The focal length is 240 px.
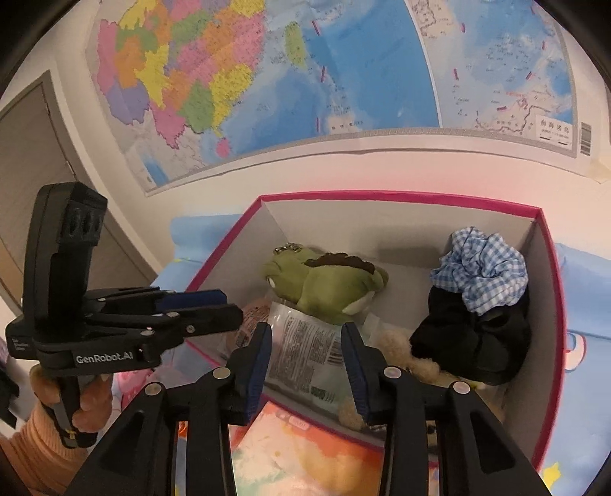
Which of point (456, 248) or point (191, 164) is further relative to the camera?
point (191, 164)

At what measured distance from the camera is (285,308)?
0.204 meters

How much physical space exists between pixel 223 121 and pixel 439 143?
10.06 inches

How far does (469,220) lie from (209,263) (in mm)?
238

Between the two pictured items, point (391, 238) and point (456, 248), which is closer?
point (456, 248)

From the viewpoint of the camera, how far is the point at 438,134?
14.9 centimetres

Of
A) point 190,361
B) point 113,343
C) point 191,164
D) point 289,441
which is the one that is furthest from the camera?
point 191,164

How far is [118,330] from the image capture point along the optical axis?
8.7cm

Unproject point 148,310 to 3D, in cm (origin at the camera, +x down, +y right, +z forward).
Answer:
(3.5, -13.0, 15.8)

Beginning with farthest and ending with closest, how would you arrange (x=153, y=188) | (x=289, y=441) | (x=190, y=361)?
(x=153, y=188) → (x=190, y=361) → (x=289, y=441)

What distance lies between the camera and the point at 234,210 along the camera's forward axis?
394 mm

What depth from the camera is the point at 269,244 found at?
28.4cm

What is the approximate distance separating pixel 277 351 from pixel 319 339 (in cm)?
4.1

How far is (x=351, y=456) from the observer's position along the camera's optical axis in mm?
102

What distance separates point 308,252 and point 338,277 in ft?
0.176

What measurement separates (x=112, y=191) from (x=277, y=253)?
1.248 m

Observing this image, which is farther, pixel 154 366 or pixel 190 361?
pixel 190 361

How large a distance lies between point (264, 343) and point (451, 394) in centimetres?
8.2

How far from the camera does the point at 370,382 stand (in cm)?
7.5

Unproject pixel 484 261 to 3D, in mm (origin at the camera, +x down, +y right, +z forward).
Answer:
(-5, 122, 129)

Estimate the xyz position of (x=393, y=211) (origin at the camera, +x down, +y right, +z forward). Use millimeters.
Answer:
(-49, 74, 190)

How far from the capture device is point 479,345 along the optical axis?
0.118m

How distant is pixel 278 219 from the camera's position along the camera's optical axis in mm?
280
